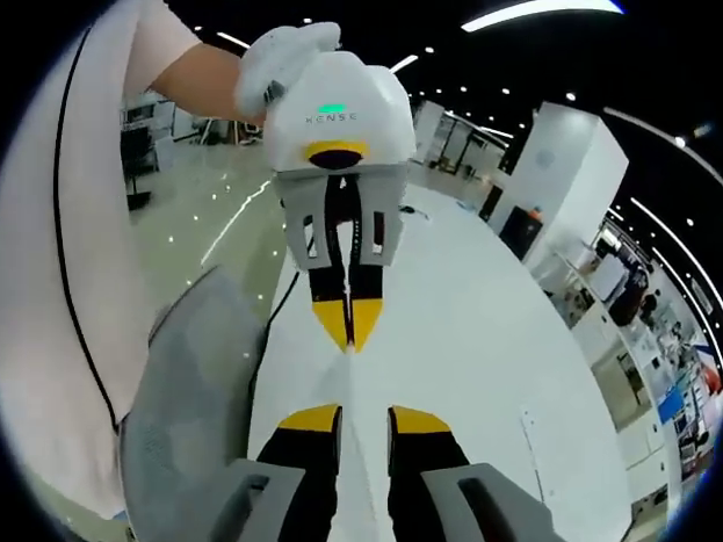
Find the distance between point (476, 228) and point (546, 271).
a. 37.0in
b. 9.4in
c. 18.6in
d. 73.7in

d.

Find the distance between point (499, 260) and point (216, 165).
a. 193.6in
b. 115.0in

a.

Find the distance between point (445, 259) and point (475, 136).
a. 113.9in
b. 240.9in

b.

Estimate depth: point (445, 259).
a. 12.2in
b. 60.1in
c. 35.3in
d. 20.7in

c.

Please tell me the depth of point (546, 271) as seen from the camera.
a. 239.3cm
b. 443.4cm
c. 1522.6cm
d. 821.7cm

a.

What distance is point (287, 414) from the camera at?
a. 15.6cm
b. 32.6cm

b.

